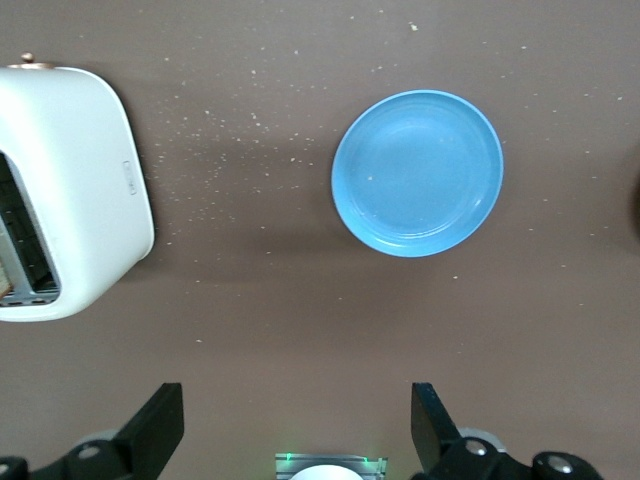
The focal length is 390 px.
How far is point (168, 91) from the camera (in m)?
0.44
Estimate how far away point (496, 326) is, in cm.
56.4
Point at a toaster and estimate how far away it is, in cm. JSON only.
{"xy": [76, 225], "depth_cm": 34.0}
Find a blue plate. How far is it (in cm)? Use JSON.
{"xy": [416, 175], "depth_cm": 46.9}
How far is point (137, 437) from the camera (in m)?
0.11
